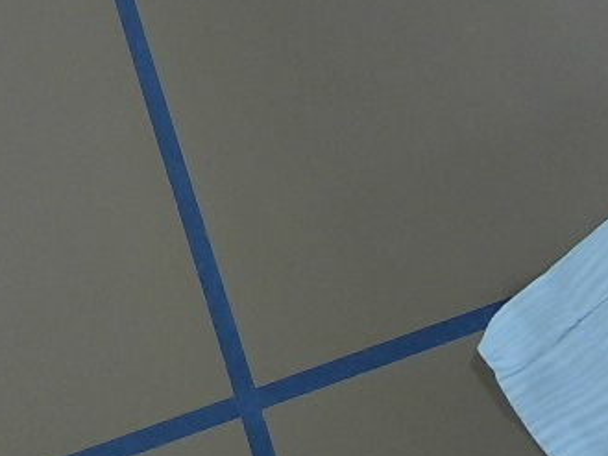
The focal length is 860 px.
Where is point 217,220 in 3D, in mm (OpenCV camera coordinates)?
(-43, -4, 425)

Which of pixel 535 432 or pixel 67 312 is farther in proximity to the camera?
pixel 67 312

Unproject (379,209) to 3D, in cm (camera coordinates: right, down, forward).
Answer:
(3.7, -0.9, 41.8)

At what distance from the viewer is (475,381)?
392mm

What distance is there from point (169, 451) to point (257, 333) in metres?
0.066

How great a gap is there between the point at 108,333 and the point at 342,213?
0.413 feet

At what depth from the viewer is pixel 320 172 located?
1.399 ft

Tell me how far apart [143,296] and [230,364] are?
5.4 cm

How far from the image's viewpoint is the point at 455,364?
395 mm

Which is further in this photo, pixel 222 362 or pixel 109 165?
pixel 109 165

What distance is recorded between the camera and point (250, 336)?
0.408m

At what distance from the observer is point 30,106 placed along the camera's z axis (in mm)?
451

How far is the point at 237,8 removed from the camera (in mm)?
455

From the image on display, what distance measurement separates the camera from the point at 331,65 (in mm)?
441

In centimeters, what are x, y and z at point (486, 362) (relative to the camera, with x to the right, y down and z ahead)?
(8.3, 6.1, 38.8)

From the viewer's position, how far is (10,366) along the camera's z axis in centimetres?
41.5

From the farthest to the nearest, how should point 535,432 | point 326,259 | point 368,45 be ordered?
point 368,45, point 326,259, point 535,432

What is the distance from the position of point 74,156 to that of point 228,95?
84 mm

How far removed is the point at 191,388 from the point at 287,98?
151mm

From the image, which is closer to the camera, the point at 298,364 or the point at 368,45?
the point at 298,364

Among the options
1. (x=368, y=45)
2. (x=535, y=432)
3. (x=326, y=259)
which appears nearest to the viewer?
(x=535, y=432)

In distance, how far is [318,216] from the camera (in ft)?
1.379
